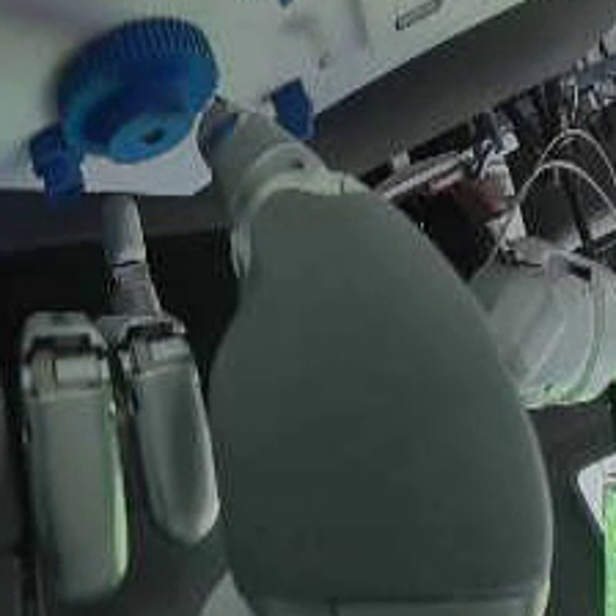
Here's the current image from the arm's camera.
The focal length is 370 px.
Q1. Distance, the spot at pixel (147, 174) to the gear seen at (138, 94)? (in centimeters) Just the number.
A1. 11.1

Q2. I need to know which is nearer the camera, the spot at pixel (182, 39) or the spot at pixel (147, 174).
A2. spot at pixel (182, 39)

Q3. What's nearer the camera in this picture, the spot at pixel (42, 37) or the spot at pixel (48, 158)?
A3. spot at pixel (42, 37)

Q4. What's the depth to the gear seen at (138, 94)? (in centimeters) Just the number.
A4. 10.3

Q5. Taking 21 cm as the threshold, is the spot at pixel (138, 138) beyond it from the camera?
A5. no

